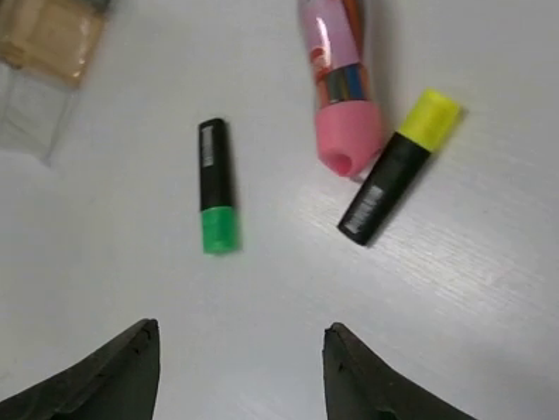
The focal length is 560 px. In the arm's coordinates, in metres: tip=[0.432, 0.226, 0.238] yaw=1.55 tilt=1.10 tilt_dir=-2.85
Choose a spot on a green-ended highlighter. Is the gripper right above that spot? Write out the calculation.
Green-ended highlighter: at (215, 164)
Going straight down, the gripper lands at: (443, 338)
Gap right in the image ≈ -0.161 m
Gap up in the image ≈ 0.131 m
Image right, in the arm's axes = (cos(yaw), sin(yaw)) = (cos(1.55), sin(1.55)) = (0.021, 1.000)
Image up, in the arm's axes = (-sin(yaw), cos(yaw)) = (-1.000, 0.021)
Move = gap right · image right + gap up · image up = -0.161 · (0.021, 1.000) + 0.131 · (-1.000, 0.021) = (-0.134, -0.158) m
Target = tip + move = (0.432, 0.226) + (-0.134, -0.158) = (0.298, 0.068) m
Length of the move = √((-0.134)² + (-0.158)²) = 0.207 m
Lined up (within 0.02 m)? 0.207 ≥ 0.02, so no
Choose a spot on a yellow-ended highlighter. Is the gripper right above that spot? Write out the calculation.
Yellow-ended highlighter: at (428, 125)
Going straight down, the gripper lands at: (443, 338)
Gap right in the image ≈ 0.001 m
Gap up in the image ≈ 0.128 m
Image right, in the arm's axes = (cos(yaw), sin(yaw)) = (cos(1.55), sin(1.55)) = (0.021, 1.000)
Image up, in the arm's axes = (-sin(yaw), cos(yaw)) = (-1.000, 0.021)
Move = gap right · image right + gap up · image up = 0.001 · (0.021, 1.000) + 0.128 · (-1.000, 0.021) = (-0.128, 0.004) m
Target = tip + move = (0.432, 0.226) + (-0.128, 0.004) = (0.304, 0.230) m
Length of the move = √((-0.128)² + 0.004²) = 0.128 m
Lined up (within 0.02 m)? 0.128 ≥ 0.02, so no
